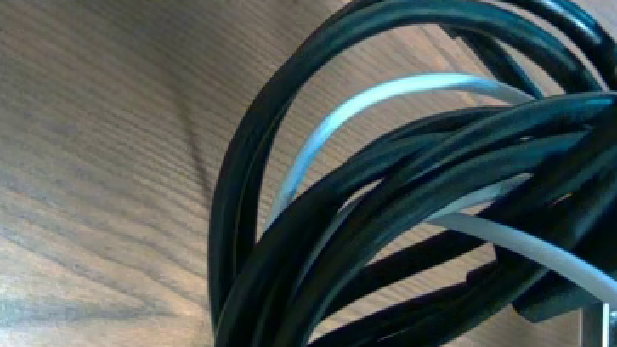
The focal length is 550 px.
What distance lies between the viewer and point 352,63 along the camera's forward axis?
30.3cm

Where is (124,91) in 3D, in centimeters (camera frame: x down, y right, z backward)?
(-3.5, -7.8, -22.8)

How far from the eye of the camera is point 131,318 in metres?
0.236

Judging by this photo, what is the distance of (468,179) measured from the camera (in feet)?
0.330

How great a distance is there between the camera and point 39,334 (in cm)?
21.2

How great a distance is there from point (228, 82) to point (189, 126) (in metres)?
0.029

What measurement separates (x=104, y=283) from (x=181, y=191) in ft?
0.172

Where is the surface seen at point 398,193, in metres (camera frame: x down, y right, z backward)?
(0.004, 0.016, -0.100)

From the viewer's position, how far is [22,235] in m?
0.206

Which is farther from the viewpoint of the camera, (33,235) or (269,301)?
(33,235)

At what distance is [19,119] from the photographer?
0.203m

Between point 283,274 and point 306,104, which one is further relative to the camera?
point 306,104

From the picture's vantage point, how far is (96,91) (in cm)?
22.0

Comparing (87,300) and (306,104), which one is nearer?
(87,300)

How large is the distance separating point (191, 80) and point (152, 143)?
1.33 inches

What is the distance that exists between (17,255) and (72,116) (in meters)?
0.060

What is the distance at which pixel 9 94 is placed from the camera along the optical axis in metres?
0.200

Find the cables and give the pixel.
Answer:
(446, 148)
